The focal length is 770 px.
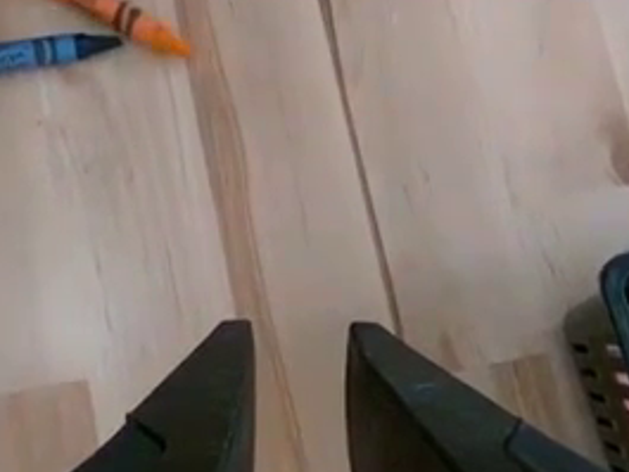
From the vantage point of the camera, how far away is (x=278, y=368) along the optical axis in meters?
0.218

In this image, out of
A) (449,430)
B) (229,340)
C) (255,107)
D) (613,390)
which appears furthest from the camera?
(255,107)

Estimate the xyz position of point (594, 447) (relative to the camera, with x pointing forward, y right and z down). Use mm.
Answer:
(229, 79, 60)

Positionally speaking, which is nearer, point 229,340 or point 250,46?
point 229,340

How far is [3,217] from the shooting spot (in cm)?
21.1

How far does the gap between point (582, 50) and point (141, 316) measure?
0.158 meters

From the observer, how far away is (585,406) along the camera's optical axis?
0.757 ft

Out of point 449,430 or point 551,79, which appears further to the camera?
point 551,79

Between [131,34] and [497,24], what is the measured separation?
112 mm

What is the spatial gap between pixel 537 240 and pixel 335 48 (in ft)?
0.273

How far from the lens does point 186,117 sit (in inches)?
8.83

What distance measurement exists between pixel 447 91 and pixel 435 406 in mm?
172

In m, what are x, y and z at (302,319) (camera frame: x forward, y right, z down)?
(0.221, -0.004, 0.024)

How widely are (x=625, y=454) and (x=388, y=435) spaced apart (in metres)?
0.145

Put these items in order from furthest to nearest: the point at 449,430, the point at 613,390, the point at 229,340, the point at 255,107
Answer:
the point at 255,107
the point at 613,390
the point at 229,340
the point at 449,430

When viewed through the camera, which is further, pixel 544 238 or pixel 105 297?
pixel 544 238

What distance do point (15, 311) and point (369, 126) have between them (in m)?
0.115

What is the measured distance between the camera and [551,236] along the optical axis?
0.780 ft

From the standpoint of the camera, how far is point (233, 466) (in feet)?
0.223

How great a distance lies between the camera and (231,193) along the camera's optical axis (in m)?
0.223

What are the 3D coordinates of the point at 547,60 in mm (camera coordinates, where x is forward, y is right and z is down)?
(247, 71, -54)

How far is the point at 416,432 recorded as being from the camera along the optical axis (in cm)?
7.8

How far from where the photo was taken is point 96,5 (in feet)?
0.719
